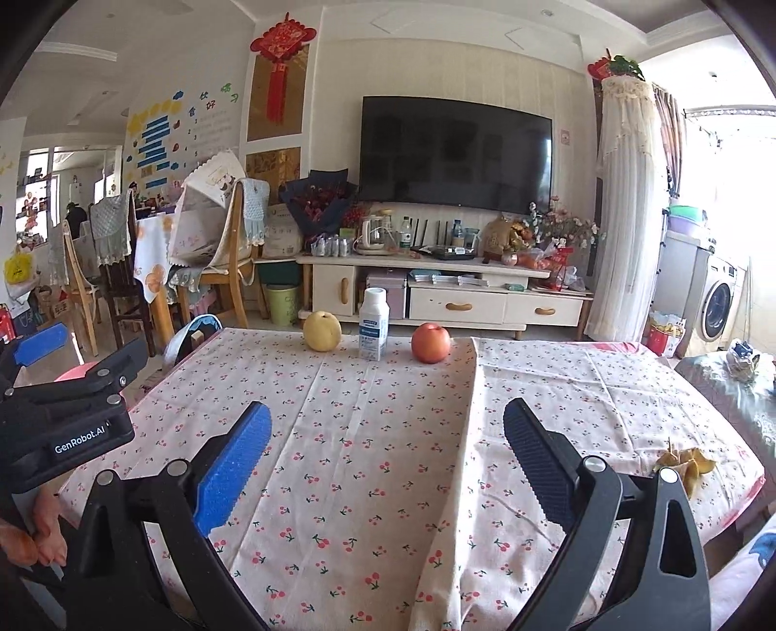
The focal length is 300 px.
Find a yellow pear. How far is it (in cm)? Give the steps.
Position in the image: (322, 331)
Opposite edges: (322, 310), (322, 352)
Apparent span = 352 − 310 = 42 px
True span ≈ 8.2 cm
Depth = focal length × true span / apparent span = 300 × 8.2 / 42 = 58.6 cm
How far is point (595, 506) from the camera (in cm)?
4.9
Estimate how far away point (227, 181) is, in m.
1.262
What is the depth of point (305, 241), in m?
1.683
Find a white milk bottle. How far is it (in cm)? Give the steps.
Position in the image: (373, 323)
Opposite edges: (371, 360), (375, 287)
Apparent span = √((375 − 371)² + (360 − 287)²) = 73 px
True span ≈ 14.1 cm
Depth = focal length × true span / apparent span = 300 × 14.1 / 73 = 57.9 cm
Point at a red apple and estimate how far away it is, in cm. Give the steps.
Position in the image: (431, 343)
Opposite edges: (430, 323), (430, 363)
Apparent span = 363 − 323 = 40 px
True span ≈ 7.8 cm
Depth = focal length × true span / apparent span = 300 × 7.8 / 40 = 58.5 cm
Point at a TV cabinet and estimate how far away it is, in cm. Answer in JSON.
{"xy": [437, 290], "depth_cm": 160.4}
